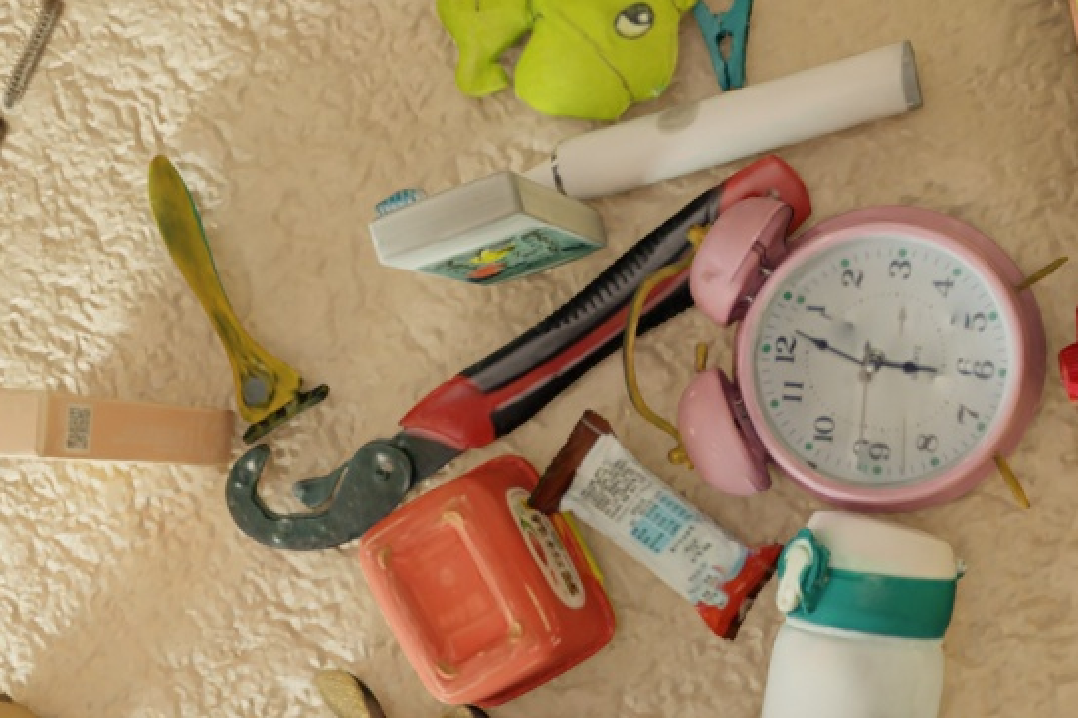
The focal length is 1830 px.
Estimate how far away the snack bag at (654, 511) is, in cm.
71.3
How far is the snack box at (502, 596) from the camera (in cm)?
72.4
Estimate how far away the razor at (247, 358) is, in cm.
77.9
